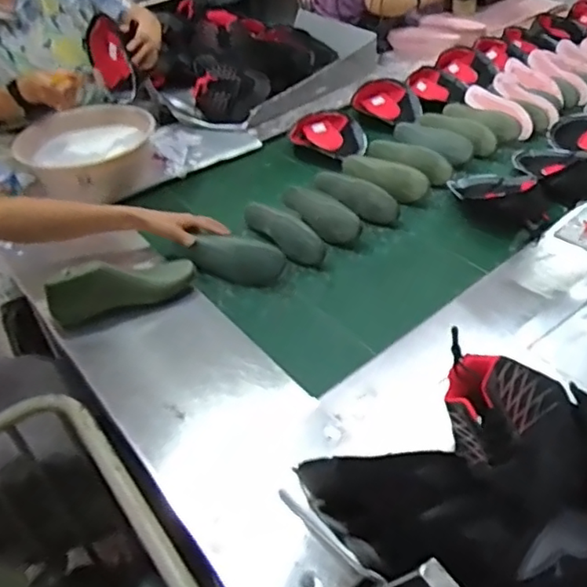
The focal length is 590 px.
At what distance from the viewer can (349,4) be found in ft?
6.332

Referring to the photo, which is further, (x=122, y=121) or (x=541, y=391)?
(x=122, y=121)

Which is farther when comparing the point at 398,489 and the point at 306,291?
the point at 306,291

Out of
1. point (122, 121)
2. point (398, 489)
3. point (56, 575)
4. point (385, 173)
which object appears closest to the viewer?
point (398, 489)

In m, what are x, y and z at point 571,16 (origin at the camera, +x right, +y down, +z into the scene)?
(1.091, -1.087, 2.089)

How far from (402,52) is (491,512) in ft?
6.097

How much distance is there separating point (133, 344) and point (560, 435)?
2.576 ft

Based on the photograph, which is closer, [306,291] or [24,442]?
[24,442]

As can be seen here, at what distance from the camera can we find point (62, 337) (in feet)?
3.774

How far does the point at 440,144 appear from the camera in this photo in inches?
58.77

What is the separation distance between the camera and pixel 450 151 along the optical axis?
4.833ft

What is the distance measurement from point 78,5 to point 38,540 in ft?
3.930

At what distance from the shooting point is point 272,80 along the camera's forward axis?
166.3cm

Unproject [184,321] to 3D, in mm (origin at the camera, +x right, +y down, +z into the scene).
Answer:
(-197, 44, 1158)

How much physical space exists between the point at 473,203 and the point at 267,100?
699 millimetres

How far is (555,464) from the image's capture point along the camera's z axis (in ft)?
2.184

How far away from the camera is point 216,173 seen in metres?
1.608

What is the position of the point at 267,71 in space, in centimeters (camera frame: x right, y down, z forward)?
(-6.7, -63.3, 162.9)

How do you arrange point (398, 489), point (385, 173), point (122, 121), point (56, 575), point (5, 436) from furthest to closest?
point (122, 121) → point (385, 173) → point (56, 575) → point (5, 436) → point (398, 489)

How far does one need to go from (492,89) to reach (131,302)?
3.989 ft

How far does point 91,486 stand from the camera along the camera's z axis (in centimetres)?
119.2

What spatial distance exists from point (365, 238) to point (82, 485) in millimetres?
712

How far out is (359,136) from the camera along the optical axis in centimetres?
158.9
